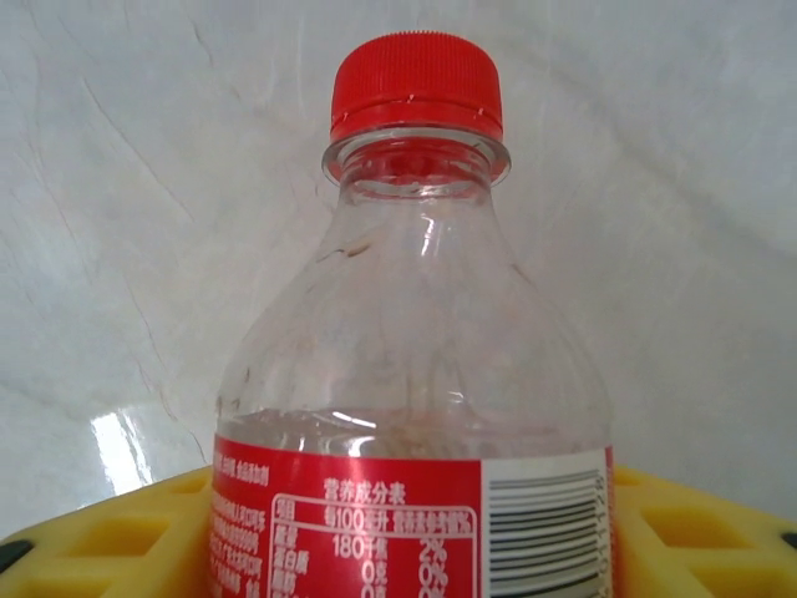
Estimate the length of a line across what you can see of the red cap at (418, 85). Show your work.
Real size ≈ 2.8 cm
Edges: (333, 86), (498, 85)
Size in pixels = √((498 − 333)² + (86 − 85)²) = 165 px
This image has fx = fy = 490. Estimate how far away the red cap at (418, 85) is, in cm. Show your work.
Distance = focal length × real size ÷ size in pixels = 490 × 2.8 ÷ 165 = 8.3 cm
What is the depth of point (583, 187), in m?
0.196
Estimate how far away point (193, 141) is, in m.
0.202
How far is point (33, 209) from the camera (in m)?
0.191
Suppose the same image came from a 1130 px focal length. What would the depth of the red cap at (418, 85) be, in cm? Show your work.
Distance = focal length × real size ÷ size in pixels = 1130 × 2.8 ÷ 165 = 19.2 cm
